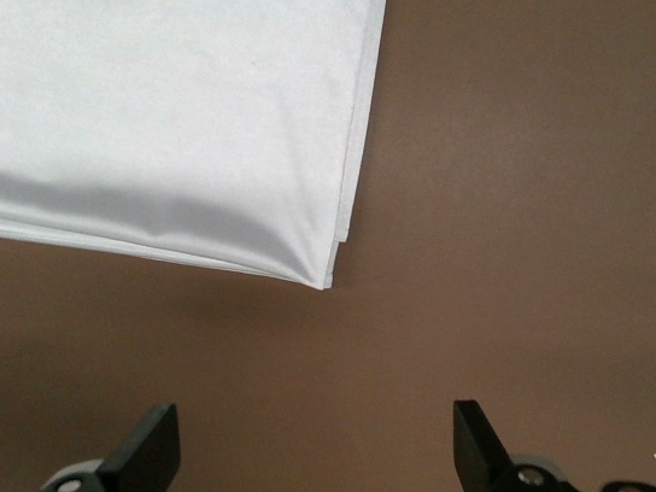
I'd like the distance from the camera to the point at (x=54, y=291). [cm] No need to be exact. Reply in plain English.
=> Maybe 38 centimetres.
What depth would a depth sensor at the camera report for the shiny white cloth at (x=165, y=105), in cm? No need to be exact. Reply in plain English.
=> Its depth is about 35 centimetres.
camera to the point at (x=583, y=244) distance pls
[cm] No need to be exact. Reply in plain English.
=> 36 centimetres from the camera.
